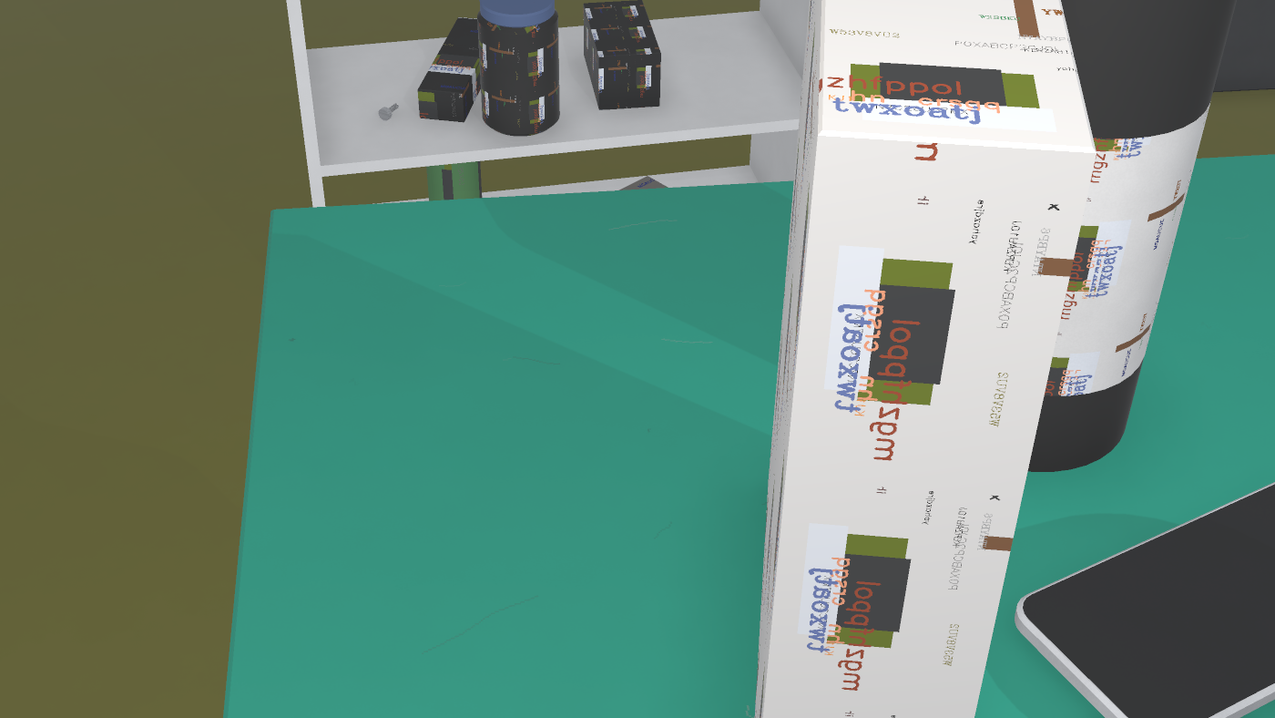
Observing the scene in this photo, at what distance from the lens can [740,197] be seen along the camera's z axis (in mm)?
821

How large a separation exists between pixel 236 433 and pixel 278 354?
1074 millimetres

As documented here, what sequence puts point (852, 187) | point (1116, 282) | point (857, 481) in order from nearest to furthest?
point (852, 187), point (857, 481), point (1116, 282)

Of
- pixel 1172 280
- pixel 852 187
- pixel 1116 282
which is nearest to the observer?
pixel 852 187

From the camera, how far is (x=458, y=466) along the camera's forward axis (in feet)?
2.16

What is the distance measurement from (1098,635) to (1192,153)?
177mm

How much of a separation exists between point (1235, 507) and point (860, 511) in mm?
314

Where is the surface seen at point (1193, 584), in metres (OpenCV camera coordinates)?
(0.205, 0.083, 0.600)

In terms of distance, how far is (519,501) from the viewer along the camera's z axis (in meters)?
0.64

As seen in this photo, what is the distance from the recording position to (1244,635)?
580 millimetres

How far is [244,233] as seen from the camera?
205.3 centimetres

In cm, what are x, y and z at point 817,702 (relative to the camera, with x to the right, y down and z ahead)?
(4.6, 8.9, 41.9)

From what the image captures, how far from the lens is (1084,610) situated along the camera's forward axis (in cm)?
58.9

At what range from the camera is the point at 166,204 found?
2103 millimetres

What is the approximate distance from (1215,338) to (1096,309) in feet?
0.49

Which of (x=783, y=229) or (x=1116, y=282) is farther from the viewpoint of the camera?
(x=783, y=229)

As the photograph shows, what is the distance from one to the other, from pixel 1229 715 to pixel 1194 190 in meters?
0.36

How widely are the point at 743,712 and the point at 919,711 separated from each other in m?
0.15

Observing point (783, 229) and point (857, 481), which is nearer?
point (857, 481)

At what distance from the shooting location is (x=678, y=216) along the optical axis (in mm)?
806

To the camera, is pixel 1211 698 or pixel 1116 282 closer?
pixel 1211 698

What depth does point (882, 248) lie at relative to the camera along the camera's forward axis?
33.2 centimetres

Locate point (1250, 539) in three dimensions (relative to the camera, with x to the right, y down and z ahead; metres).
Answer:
(0.233, 0.069, 0.619)
